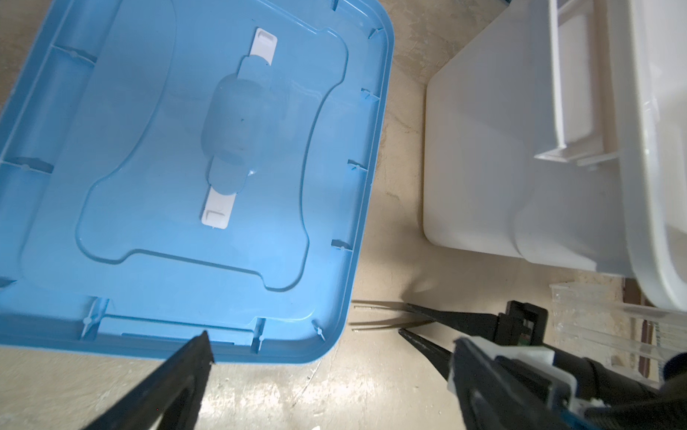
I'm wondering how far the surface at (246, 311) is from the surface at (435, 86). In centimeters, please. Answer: Just about 28.0 centimeters.
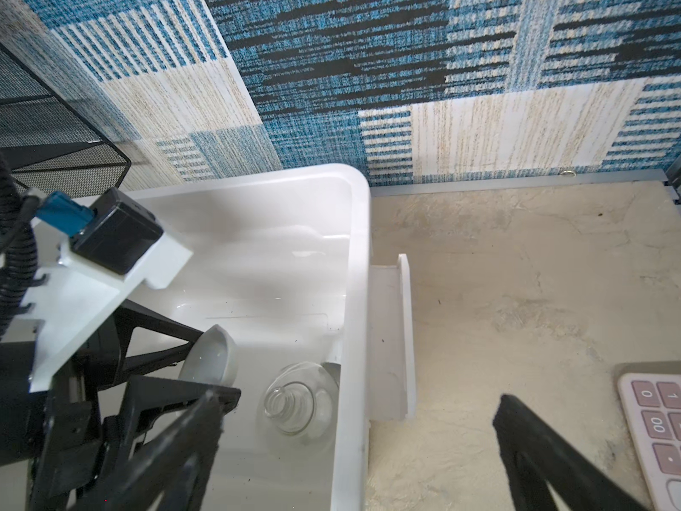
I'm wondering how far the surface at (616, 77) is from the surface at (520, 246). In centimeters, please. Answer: Just about 19.6 centimeters.
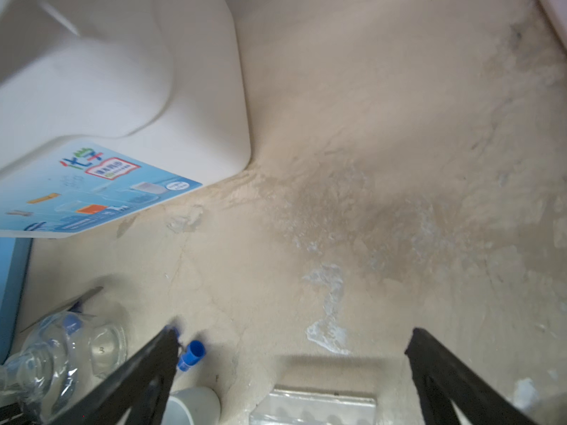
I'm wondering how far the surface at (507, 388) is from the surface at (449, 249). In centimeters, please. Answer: Just about 7.7 centimeters.
